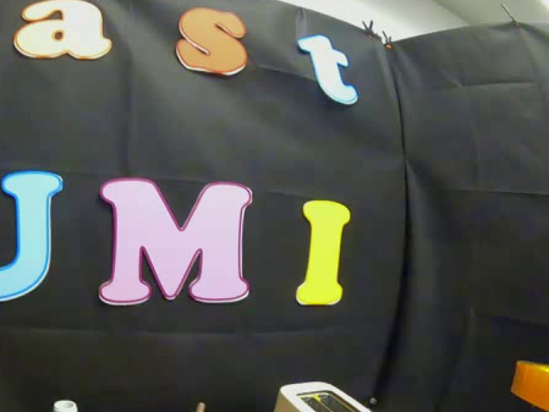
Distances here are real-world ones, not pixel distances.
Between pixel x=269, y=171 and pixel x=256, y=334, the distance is 0.46 meters.
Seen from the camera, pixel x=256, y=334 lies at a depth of 0.94 meters.
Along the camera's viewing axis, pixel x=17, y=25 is 0.79 meters out.
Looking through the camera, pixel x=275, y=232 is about 1.00 meters away.
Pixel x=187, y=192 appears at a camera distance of 0.90 meters.
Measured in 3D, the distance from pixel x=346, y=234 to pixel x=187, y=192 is 0.48 meters.
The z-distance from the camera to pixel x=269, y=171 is 1.00 meters.
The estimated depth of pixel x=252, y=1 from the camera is 1.15 meters.
